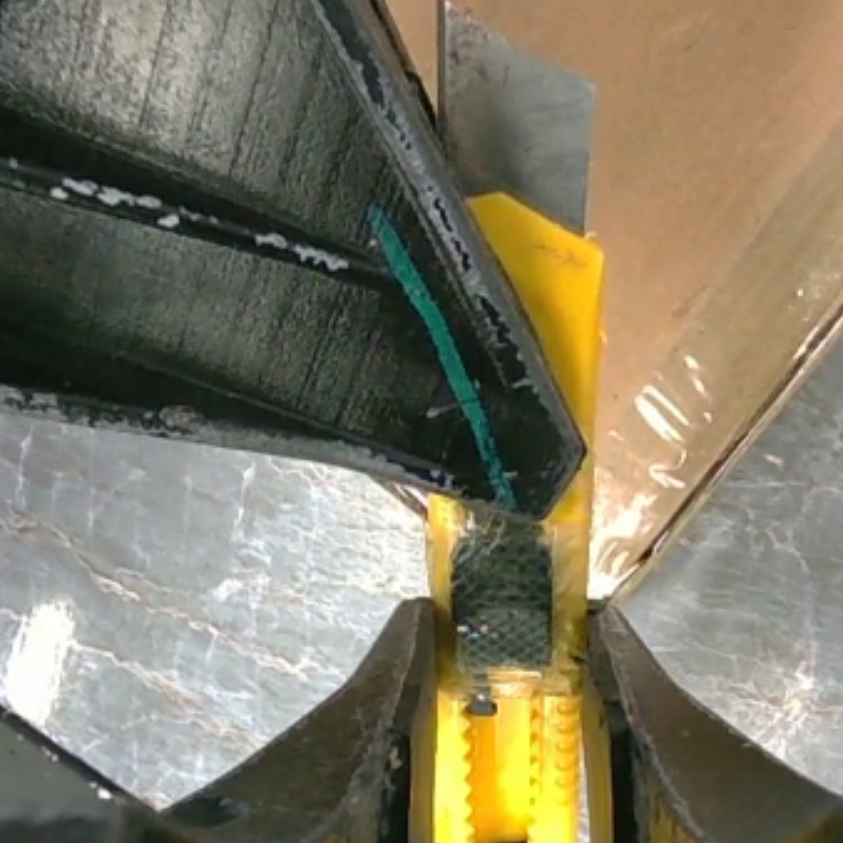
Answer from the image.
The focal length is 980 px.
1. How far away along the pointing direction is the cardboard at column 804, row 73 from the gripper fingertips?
99 mm
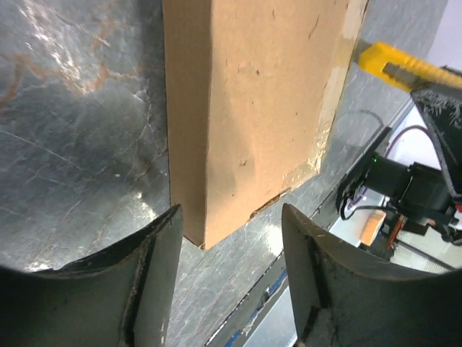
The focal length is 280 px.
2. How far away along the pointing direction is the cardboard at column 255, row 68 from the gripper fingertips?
35 mm
